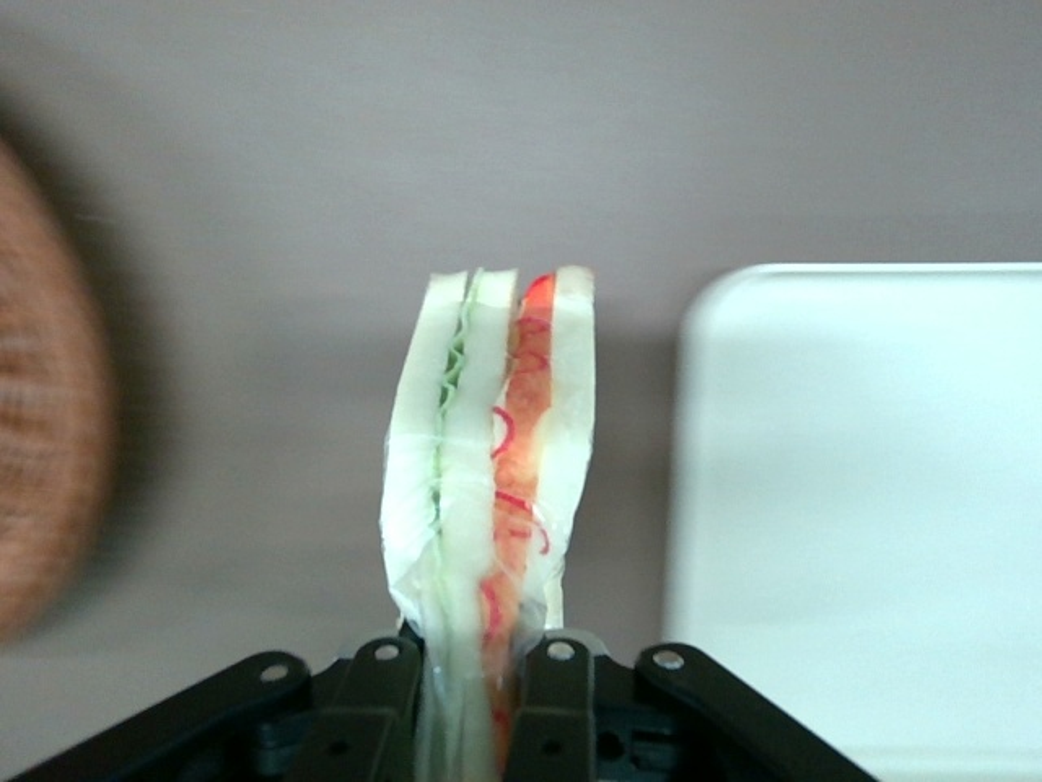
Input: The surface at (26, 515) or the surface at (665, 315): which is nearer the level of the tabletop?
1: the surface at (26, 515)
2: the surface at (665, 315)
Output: 2
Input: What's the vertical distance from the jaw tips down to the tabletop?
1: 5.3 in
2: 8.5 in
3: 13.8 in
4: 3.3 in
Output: 1
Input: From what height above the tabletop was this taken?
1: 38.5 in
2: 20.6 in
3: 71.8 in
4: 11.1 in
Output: 4
